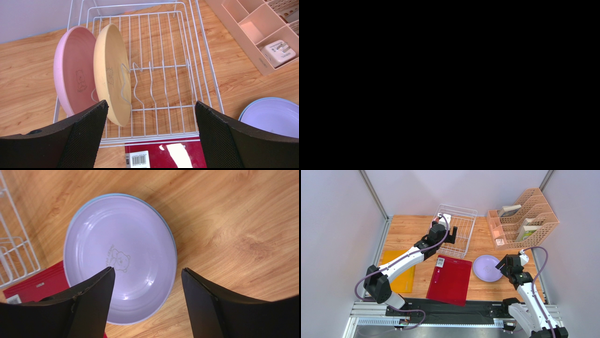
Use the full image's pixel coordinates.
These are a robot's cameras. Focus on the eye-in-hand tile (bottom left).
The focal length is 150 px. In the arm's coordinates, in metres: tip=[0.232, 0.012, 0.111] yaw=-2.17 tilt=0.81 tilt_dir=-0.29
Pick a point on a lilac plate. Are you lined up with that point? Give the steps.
Lilac plate: at (119, 257)
Spot straight below the gripper: (164, 258)
Error right in the image ≈ -0.080 m
Error up in the image ≈ -0.002 m
Image right, in the arm's axes = (cos(yaw), sin(yaw)) = (cos(-2.17), sin(-2.17)) = (-0.564, -0.826)
Image up, in the arm's axes = (-sin(yaw), cos(yaw)) = (0.826, -0.564)
Move = error right × image right + error up × image up = -0.080 × (-0.564, -0.826) + (-0.002) × (0.826, -0.564) = (0.043, 0.067) m
Target = tip + move = (0.232, 0.012) + (0.043, 0.067) = (0.275, 0.079) m
Length of the move = √(0.043² + 0.067²) = 0.080 m
Lined up (within 0.02 m)? 0.080 ≥ 0.02, so no
